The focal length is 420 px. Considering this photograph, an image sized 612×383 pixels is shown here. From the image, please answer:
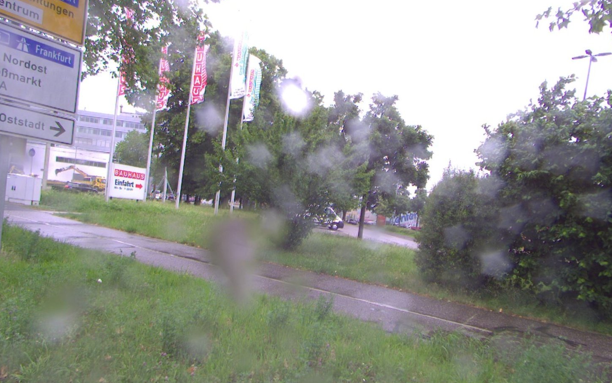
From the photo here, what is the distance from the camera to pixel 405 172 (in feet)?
60.1

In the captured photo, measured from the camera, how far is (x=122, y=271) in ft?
18.8

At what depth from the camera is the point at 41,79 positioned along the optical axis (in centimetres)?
741

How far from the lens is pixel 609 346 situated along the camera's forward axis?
6.23 m

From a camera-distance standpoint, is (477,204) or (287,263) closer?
(477,204)

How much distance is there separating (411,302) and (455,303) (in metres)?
1.19

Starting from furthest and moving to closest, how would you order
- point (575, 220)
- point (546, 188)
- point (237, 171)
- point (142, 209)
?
point (142, 209), point (237, 171), point (546, 188), point (575, 220)

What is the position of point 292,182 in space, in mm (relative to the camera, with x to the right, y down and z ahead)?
(-376, -227, 12090)

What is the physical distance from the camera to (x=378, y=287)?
933 cm

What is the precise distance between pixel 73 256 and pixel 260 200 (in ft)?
20.9

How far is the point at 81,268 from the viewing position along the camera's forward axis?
6.43 metres

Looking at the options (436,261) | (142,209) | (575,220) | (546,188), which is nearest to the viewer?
(575,220)

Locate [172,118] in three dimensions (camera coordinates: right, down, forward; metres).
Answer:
(-15.23, -7.90, 48.81)

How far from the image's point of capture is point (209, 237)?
1445 centimetres

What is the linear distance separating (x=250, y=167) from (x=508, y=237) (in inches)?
273

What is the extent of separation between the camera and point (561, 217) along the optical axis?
7957 millimetres

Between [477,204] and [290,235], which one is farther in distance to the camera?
[290,235]

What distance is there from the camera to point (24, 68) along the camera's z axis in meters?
7.21

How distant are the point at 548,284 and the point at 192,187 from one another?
154ft

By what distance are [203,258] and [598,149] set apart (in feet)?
29.4

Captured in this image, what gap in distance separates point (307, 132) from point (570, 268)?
7892 millimetres

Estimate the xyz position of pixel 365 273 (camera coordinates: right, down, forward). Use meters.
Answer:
(1.50, 1.99, 10.36)

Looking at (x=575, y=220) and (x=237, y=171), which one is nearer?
(x=575, y=220)
